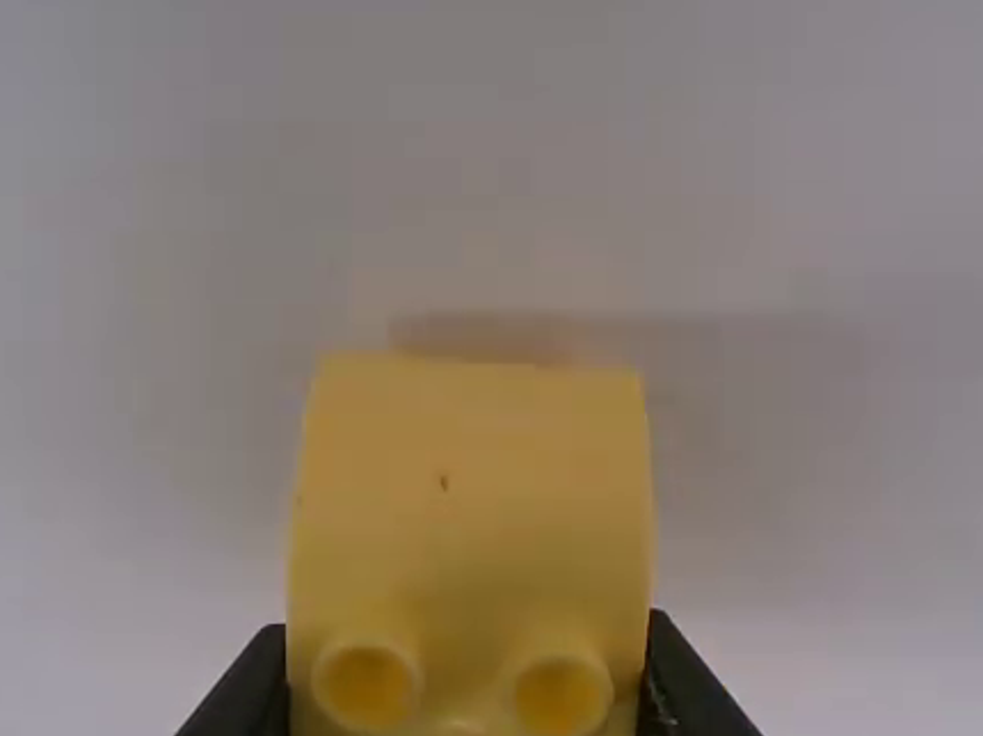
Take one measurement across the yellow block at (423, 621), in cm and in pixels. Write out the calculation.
True size: about 3.1 cm
Opposite edges: (289, 613), (644, 636)
Apparent size = sqrt((644 - 289)^2 + (636 - 613)^2) = 356 px
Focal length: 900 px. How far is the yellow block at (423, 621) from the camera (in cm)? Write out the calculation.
Depth = focal length * true size / apparent size = 900 * 3.1 / 356 = 7.8 cm
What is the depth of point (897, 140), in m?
0.088
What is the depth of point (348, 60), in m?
0.084
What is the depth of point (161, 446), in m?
0.108
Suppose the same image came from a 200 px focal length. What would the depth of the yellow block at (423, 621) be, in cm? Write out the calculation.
Depth = focal length * true size / apparent size = 200 * 3.1 / 356 = 1.7 cm
